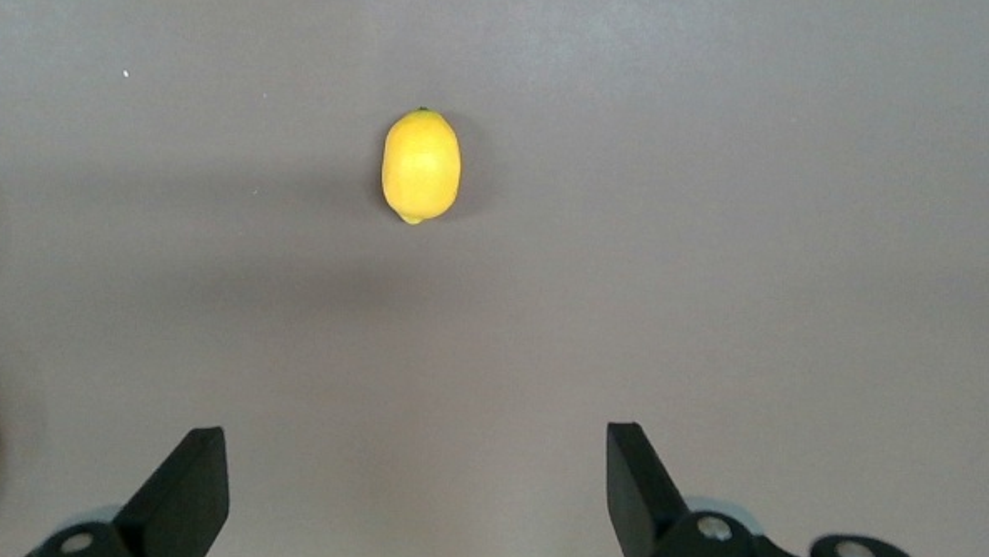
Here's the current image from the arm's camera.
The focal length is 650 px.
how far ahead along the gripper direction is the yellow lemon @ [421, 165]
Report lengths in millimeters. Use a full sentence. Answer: The forward distance from the fingertips along the approach axis to the yellow lemon @ [421, 165] is 328mm.
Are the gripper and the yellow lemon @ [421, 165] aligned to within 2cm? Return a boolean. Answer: False
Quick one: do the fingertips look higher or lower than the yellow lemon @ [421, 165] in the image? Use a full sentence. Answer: The fingertips are lower in the image.
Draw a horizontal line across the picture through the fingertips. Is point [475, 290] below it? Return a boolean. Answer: False.
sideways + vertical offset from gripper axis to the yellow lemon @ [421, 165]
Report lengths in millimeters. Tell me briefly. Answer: Move 15mm to the left and 48mm up.
